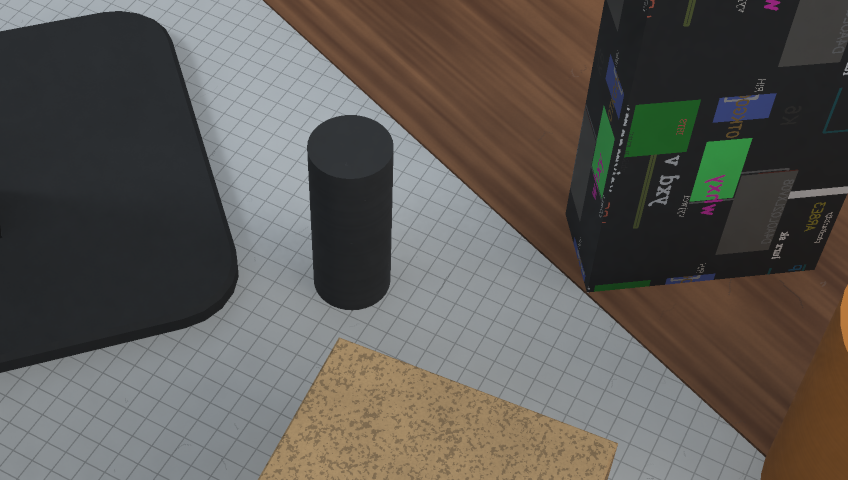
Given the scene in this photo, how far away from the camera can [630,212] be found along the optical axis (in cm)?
47.2

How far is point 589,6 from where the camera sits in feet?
1.995

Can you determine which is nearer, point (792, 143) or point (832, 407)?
point (832, 407)

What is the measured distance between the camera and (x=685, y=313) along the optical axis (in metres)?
0.503

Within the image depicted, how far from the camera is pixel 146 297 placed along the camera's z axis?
489mm

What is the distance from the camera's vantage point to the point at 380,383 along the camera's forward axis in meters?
0.423

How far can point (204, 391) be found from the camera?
0.476 metres

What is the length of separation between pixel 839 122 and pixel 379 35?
8.62 inches

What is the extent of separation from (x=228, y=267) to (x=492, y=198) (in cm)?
11.0

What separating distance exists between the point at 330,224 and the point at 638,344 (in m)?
0.124

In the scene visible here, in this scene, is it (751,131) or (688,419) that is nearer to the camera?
(751,131)

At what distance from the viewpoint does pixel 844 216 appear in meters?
0.535

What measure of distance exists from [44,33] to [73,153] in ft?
0.236

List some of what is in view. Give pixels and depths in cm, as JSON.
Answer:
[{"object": "cylinder", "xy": [351, 210], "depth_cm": 45.5}]

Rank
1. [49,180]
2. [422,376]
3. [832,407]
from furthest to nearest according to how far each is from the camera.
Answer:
[49,180] → [422,376] → [832,407]

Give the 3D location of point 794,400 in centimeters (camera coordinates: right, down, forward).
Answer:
(11.8, 5.1, 42.9)

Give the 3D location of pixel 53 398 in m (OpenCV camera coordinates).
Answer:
(-0.130, 0.056, 0.473)

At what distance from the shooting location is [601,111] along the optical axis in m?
0.461
